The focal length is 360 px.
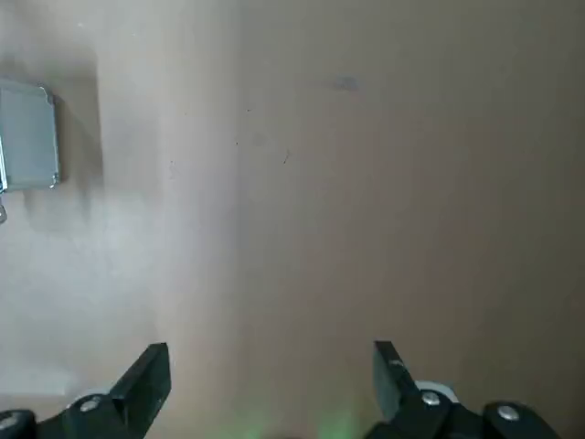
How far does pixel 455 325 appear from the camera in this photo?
0.630 metres

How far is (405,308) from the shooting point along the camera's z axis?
2.065 ft

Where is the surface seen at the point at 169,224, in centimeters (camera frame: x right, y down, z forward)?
(-21.8, 0.6, 62.1)

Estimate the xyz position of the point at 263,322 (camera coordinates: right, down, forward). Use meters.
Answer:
(-0.055, 0.186, 0.649)

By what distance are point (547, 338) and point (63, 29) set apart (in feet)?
3.201

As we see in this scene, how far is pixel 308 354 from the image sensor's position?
657 millimetres

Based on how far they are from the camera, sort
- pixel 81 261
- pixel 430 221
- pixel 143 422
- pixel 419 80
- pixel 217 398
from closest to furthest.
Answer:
pixel 143 422 → pixel 419 80 → pixel 430 221 → pixel 81 261 → pixel 217 398

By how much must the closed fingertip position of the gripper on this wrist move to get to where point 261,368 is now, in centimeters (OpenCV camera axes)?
(-5.2, 22.4, 51.3)

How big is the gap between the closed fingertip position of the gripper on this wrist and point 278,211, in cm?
45.7

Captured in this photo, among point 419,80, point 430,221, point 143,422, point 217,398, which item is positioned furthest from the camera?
point 217,398

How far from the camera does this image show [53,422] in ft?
0.321

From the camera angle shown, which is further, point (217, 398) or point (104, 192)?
point (217, 398)

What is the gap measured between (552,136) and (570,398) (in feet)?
1.566

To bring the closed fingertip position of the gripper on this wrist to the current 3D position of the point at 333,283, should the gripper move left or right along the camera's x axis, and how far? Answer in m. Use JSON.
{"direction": "right", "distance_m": 0.078}

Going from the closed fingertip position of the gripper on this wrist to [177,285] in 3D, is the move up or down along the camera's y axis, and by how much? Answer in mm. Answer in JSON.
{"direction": "down", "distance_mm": 63}

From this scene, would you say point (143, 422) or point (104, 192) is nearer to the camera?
point (143, 422)

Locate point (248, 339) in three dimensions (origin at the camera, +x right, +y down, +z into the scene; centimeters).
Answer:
(-8.5, 22.1, 65.8)

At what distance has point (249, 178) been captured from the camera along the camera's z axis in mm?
598

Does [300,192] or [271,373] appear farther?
[271,373]

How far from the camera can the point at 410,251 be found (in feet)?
1.997

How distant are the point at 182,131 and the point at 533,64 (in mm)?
563

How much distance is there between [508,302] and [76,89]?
82.3 centimetres

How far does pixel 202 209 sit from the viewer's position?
61.3 centimetres

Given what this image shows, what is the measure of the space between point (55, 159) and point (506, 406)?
27.38 inches

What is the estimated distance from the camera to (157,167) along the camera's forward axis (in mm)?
602

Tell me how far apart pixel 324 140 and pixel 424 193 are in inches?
7.44

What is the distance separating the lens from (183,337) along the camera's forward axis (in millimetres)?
664
